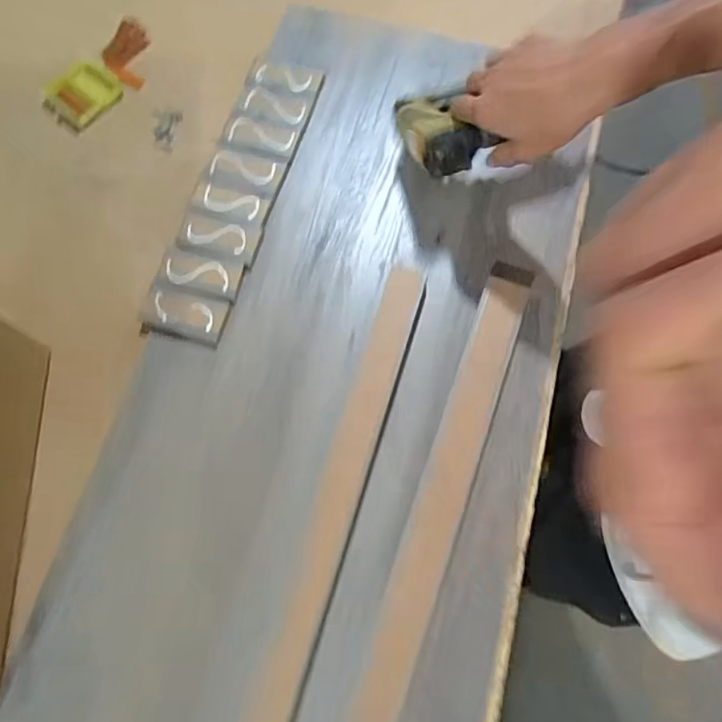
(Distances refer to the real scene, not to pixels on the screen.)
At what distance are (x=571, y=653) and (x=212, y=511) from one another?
34.09 inches

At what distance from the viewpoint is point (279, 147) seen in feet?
1.88

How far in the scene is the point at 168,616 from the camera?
51.1 cm

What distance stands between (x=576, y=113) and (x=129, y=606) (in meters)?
0.57

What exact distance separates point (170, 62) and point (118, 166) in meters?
0.15

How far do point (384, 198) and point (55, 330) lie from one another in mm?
370

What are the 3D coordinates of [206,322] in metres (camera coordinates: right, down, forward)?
(-0.146, -0.037, 0.511)

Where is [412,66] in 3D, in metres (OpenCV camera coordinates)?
(0.058, -0.334, 0.613)

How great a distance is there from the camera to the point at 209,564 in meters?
0.55

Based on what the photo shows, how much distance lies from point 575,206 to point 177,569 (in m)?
0.54

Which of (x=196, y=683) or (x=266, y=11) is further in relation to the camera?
(x=266, y=11)

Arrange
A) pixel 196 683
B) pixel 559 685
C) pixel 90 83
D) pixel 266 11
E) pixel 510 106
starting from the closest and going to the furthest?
pixel 510 106 → pixel 196 683 → pixel 90 83 → pixel 266 11 → pixel 559 685

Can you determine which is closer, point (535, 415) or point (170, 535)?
point (535, 415)

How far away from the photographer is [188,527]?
559 mm

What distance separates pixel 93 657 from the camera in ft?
1.55

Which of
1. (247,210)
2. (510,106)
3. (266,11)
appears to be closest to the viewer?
(510,106)

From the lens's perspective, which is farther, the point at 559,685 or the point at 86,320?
the point at 559,685

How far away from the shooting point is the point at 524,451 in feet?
1.56

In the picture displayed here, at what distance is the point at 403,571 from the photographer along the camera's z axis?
17.55 inches

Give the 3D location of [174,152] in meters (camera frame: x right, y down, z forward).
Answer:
(-0.204, -0.228, 0.591)

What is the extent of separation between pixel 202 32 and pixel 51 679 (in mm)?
776

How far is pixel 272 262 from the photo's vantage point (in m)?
0.54

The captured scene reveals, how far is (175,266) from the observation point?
0.53 m
